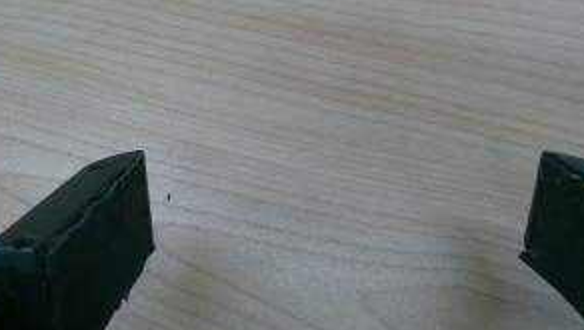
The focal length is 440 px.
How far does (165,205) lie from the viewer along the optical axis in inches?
4.66

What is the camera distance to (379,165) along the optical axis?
121mm

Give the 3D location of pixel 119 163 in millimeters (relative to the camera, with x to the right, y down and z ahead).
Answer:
(-33, 0, 83)

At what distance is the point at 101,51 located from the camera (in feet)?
0.465

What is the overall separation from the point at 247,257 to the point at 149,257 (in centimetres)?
2.5

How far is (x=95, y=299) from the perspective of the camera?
7.2 centimetres

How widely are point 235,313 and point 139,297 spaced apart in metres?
0.024

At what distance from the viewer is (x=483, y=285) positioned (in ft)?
0.349

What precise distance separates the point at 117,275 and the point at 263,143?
0.191 ft

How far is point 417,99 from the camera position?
129 mm

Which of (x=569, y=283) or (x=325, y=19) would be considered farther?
(x=325, y=19)

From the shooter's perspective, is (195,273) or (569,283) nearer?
(569,283)

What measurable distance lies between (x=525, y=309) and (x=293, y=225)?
0.059 m

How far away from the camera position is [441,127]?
12.5 centimetres

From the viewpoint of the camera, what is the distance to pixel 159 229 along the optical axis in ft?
0.380

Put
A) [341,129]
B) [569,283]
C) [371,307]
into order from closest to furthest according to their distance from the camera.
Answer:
[569,283]
[371,307]
[341,129]

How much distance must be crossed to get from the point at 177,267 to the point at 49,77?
0.253 feet

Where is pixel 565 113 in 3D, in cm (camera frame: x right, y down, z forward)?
(8.1, -1.5, 12.6)

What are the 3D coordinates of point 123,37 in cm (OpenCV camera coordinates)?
(-5.6, -4.3, 14.4)

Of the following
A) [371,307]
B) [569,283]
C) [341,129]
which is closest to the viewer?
[569,283]

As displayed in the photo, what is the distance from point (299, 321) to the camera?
0.344 feet

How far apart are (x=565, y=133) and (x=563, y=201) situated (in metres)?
0.058
